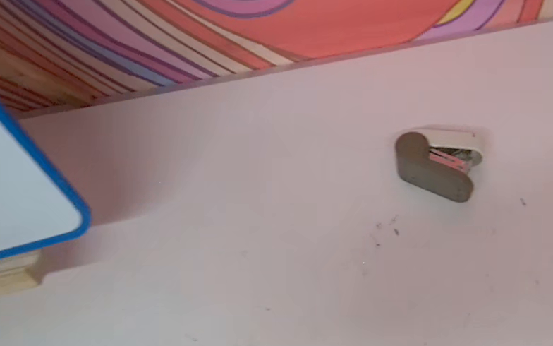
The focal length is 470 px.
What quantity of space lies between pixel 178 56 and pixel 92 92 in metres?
0.097

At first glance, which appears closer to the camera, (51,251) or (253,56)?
(51,251)

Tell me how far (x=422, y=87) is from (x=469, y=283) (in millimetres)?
186

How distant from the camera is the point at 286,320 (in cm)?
32.6

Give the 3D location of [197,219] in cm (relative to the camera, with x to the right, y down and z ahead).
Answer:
(-5.5, 3.6, 39.9)

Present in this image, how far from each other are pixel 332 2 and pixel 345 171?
167 millimetres

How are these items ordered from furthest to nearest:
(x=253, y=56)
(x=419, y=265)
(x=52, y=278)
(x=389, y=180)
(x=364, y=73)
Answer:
(x=253, y=56) → (x=364, y=73) → (x=52, y=278) → (x=389, y=180) → (x=419, y=265)

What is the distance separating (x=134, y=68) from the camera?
1.736 ft

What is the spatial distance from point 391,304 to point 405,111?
170 millimetres

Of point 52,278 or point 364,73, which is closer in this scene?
point 52,278

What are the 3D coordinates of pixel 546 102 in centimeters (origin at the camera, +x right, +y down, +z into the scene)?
(23.0, -5.9, 37.1)

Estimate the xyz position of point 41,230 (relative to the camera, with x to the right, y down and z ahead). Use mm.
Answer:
(-145, 38, 363)

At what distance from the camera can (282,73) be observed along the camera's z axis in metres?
0.478

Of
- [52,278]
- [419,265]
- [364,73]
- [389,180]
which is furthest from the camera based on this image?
[364,73]

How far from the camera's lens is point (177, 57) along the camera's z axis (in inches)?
20.32

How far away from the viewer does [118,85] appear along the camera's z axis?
0.542 m

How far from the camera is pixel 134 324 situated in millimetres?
359

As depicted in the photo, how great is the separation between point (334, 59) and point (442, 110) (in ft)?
0.426

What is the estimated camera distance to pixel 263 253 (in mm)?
362

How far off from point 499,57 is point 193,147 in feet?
0.939

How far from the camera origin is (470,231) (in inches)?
12.64

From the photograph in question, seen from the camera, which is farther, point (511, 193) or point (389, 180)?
point (389, 180)

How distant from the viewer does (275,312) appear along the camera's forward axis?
13.05 inches
